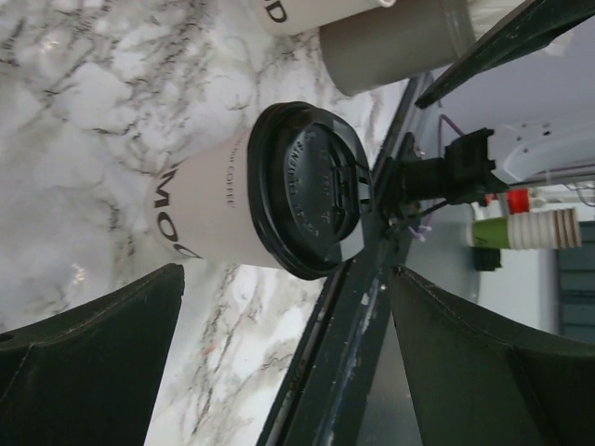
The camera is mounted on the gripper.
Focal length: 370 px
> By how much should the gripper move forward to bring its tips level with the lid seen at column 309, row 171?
4.7 cm
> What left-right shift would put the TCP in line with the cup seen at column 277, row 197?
0.3 cm to the left
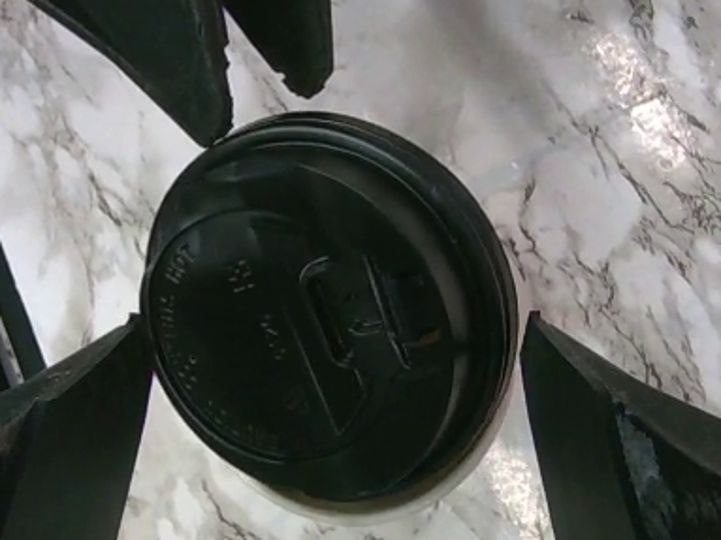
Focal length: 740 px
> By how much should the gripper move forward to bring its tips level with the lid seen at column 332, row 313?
0.5 cm
